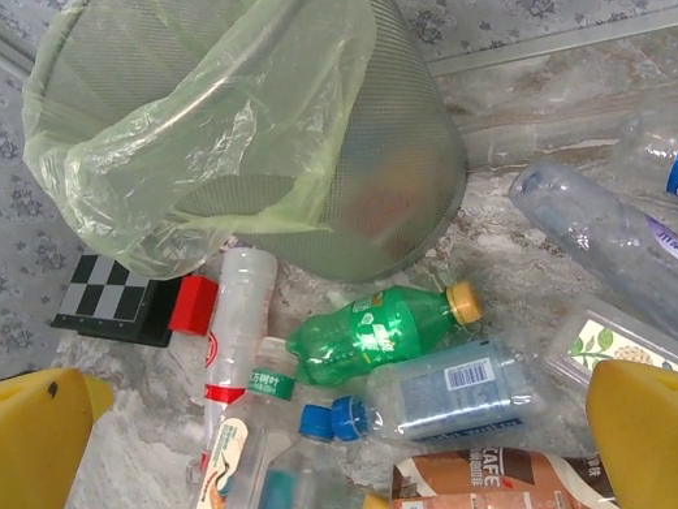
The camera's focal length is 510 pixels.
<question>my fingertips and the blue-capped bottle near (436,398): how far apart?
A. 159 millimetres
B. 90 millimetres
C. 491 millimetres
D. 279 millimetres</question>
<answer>D</answer>
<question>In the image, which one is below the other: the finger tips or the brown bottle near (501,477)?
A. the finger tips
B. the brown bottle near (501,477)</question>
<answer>B</answer>
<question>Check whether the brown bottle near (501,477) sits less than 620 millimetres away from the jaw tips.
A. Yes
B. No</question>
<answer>A</answer>
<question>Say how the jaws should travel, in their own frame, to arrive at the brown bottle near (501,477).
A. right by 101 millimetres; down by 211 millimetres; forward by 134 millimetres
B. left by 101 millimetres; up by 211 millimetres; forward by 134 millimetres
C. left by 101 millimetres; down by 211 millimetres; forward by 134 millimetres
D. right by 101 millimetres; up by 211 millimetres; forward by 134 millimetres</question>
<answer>A</answer>
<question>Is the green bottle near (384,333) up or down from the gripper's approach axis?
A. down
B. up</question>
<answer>A</answer>
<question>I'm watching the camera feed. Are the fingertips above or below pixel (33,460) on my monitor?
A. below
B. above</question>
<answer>B</answer>
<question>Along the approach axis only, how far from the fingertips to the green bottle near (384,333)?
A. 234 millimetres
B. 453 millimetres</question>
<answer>A</answer>
